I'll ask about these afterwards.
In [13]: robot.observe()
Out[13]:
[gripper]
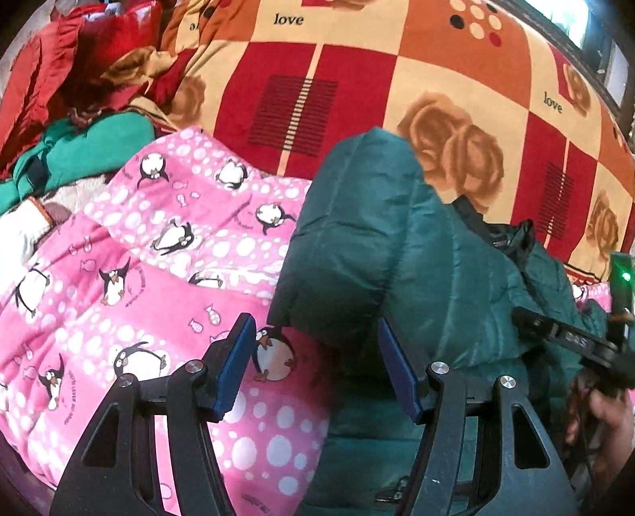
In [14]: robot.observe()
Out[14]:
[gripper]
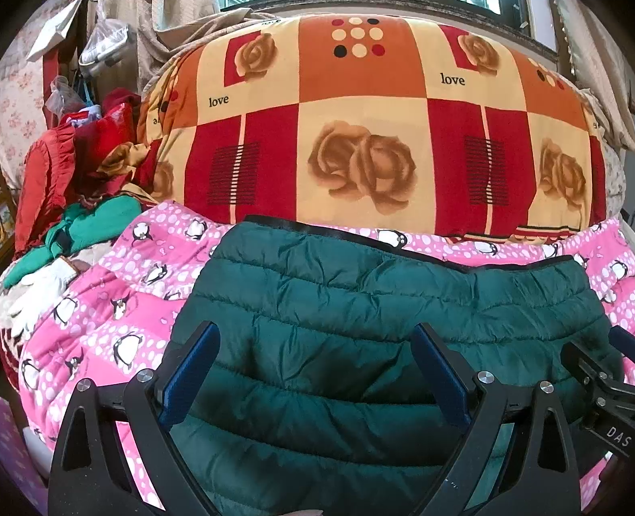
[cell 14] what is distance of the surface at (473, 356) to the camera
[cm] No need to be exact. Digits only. 13
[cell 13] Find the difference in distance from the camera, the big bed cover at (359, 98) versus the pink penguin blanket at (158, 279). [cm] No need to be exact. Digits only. 11
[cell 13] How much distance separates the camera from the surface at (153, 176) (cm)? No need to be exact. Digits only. 25
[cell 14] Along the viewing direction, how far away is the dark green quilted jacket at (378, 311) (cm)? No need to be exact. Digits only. 17
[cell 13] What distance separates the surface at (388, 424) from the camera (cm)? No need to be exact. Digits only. 13
